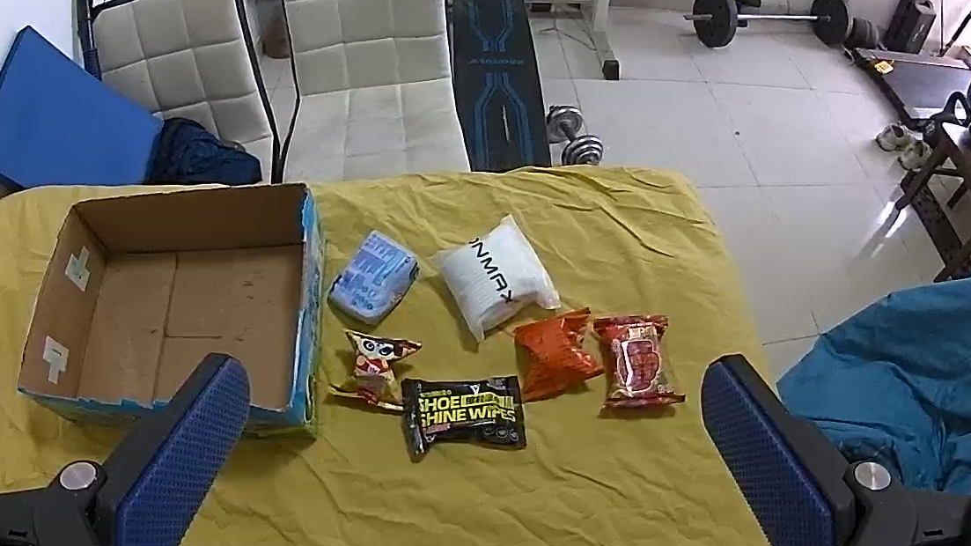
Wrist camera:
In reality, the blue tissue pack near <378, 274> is 8.0cm wide.
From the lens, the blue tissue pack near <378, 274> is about 66.4cm away.
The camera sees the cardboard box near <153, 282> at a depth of 65.9cm.
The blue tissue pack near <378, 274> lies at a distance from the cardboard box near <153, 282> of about 32.9cm.
